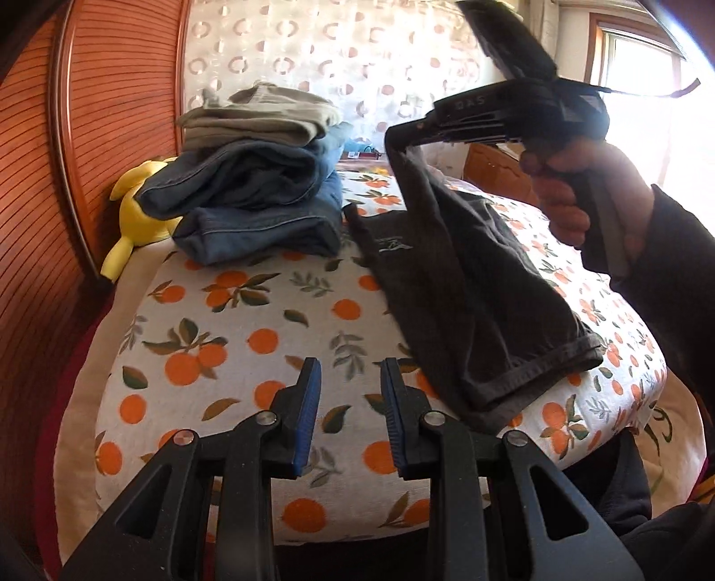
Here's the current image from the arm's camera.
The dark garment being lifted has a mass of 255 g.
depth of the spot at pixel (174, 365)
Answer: 14.9 cm.
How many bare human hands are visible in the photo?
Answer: One hand
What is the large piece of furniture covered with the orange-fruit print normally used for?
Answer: Sleeping or resting
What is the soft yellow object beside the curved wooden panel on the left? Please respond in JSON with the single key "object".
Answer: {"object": "plush toy"}
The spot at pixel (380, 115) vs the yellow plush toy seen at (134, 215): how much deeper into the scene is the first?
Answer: 125.1 cm.
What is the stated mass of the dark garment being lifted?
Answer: The stated mass of the dark garment is 255 g.
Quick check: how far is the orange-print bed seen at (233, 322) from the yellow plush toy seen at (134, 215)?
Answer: 54.7 cm.
